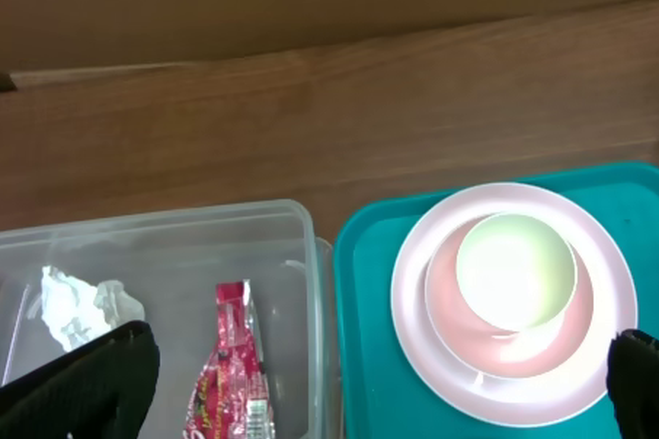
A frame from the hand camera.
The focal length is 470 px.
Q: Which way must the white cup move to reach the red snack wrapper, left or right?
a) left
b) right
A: a
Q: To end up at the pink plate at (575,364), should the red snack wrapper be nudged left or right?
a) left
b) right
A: b
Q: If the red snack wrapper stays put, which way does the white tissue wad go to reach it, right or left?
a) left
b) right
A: b
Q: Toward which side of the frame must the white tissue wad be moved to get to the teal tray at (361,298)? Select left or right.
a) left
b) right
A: b
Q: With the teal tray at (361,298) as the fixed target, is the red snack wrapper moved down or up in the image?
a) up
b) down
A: a
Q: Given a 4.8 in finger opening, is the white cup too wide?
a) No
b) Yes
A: a
